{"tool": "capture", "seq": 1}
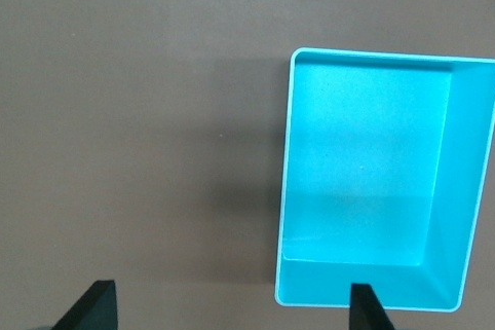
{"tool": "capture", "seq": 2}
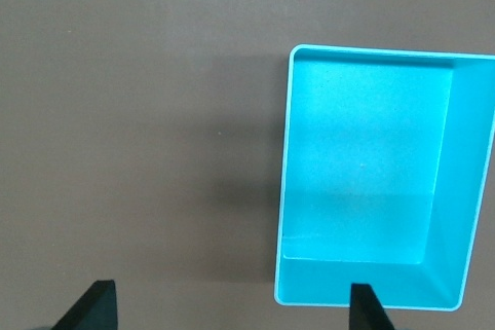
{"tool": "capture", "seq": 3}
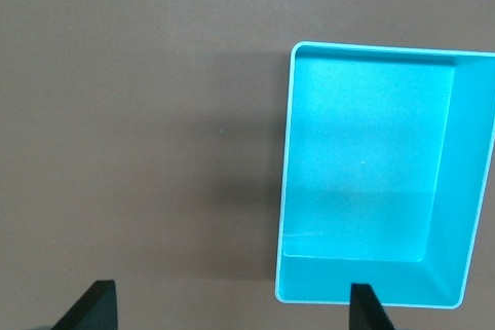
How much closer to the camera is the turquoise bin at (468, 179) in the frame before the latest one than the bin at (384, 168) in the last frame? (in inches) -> 3 inches
